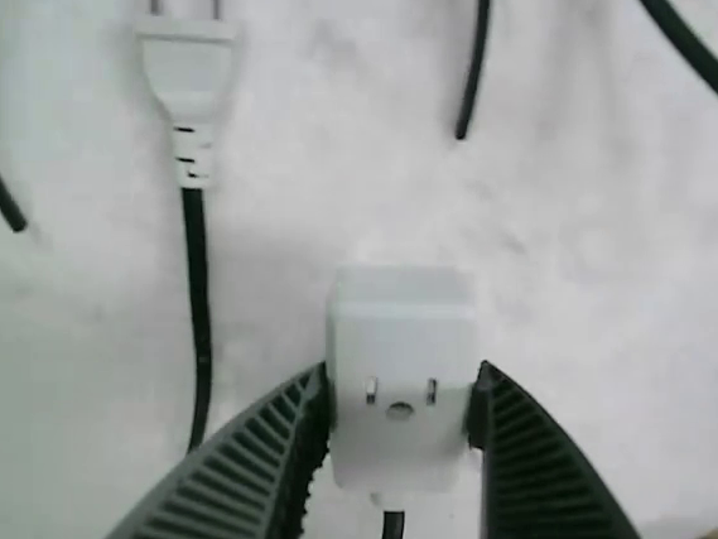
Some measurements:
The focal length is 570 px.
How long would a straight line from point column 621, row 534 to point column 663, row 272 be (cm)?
11.3 cm
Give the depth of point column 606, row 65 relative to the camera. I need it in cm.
13.9 cm
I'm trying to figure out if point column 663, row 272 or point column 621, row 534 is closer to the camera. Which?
Point column 621, row 534
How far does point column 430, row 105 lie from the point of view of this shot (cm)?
14.2 cm
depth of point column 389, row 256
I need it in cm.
16.1 cm
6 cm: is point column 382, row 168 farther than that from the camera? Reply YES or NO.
YES
